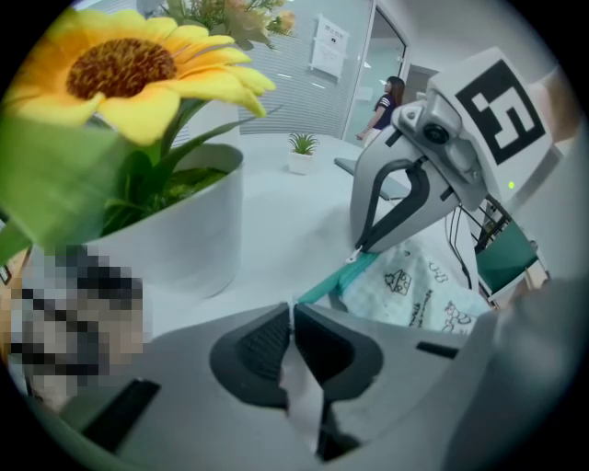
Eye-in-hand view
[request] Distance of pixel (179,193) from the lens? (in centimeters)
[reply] ~7.7 cm
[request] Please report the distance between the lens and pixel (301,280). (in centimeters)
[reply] ~12.9 cm
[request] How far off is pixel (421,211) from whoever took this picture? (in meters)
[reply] ~0.091 m
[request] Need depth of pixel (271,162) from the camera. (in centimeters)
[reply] ~32.9 cm
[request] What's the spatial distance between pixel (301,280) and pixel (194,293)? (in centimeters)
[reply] ~9.2 cm
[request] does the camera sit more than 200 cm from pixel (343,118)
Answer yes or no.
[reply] no
